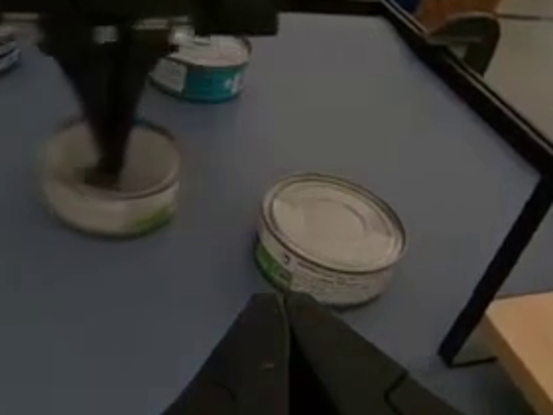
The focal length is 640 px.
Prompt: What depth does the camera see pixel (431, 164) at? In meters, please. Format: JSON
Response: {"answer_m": 0.515}

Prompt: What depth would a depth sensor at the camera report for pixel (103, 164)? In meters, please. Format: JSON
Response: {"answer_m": 0.361}

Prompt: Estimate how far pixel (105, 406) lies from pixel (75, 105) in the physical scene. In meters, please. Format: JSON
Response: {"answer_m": 0.255}

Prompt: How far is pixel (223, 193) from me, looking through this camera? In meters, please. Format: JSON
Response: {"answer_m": 0.420}

